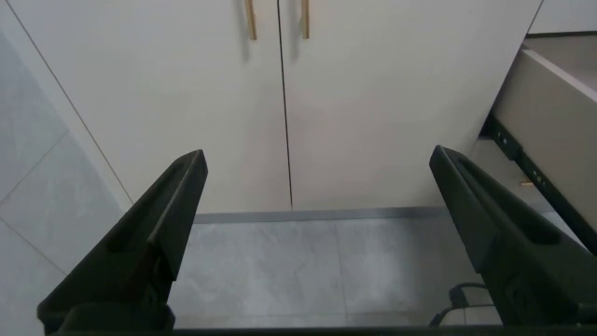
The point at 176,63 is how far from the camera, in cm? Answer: 53.2 cm
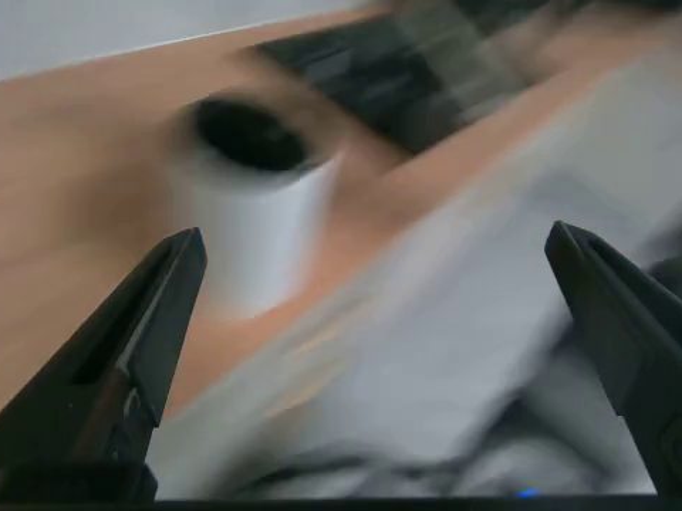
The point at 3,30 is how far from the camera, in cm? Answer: 65.2 cm
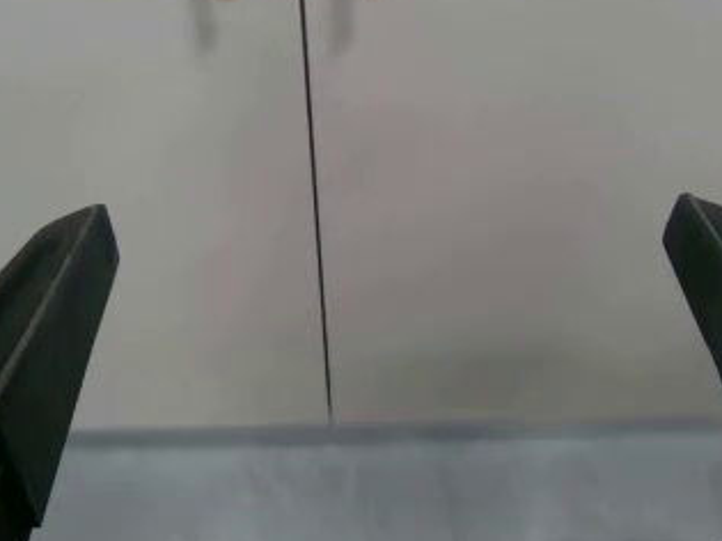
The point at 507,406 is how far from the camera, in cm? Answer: 76.8 cm
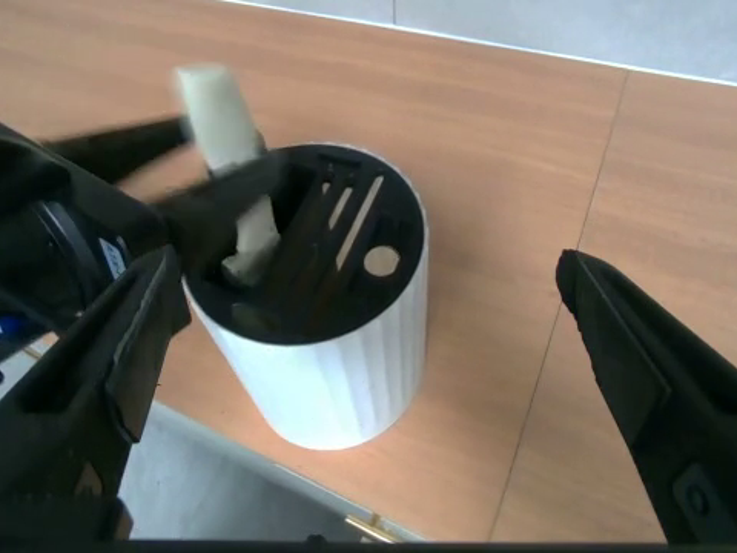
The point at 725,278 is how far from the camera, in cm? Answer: 47.3 cm
